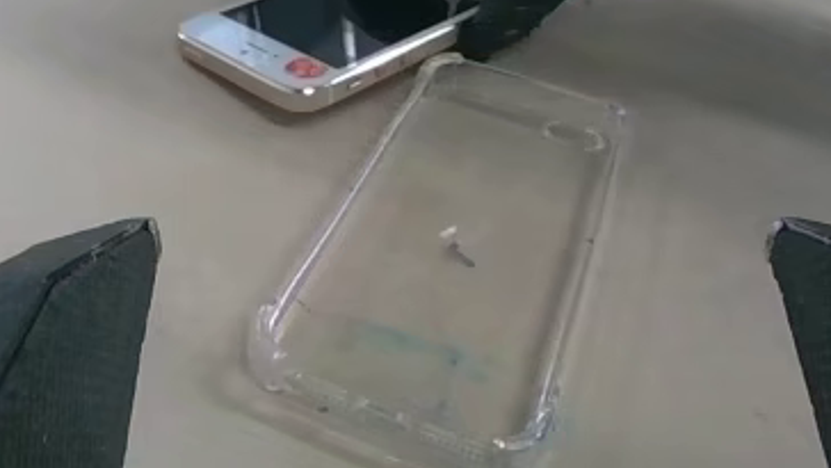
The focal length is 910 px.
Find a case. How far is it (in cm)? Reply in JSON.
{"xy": [416, 332], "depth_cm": 17.9}
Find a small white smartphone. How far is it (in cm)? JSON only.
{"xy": [304, 46], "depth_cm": 24.7}
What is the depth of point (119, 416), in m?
0.088
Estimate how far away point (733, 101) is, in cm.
27.0
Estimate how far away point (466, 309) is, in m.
0.186
